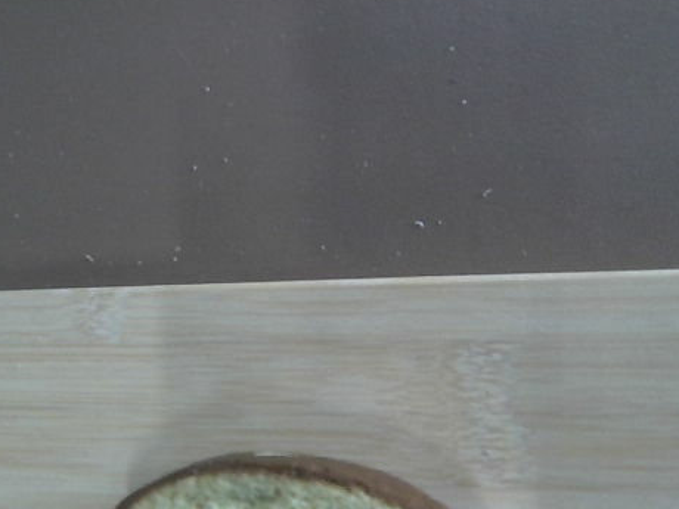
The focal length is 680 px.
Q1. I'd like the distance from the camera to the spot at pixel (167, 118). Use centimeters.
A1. approx. 22.7 centimeters

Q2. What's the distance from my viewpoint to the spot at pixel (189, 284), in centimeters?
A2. approx. 22.1 centimeters

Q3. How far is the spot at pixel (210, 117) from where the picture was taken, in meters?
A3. approx. 0.224 meters

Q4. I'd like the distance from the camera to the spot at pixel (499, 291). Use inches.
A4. approx. 7.3 inches

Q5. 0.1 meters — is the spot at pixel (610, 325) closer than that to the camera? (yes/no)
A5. no

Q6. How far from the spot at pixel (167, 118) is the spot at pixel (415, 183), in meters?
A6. approx. 0.086 meters

